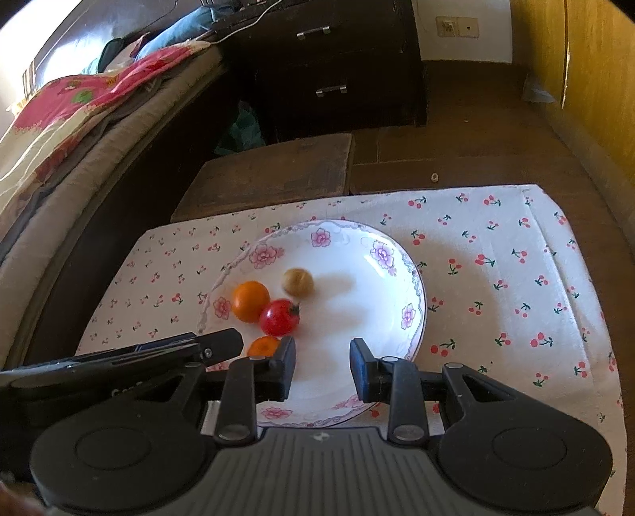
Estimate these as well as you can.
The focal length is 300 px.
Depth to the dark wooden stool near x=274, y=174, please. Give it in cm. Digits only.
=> 40.8
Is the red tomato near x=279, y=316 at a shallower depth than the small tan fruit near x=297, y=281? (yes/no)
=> Yes
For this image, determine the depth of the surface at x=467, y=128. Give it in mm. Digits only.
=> 785
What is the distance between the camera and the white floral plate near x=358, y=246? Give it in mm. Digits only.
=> 258
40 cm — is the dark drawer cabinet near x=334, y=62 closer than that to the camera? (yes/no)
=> No
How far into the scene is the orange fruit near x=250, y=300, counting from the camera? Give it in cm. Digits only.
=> 23.7
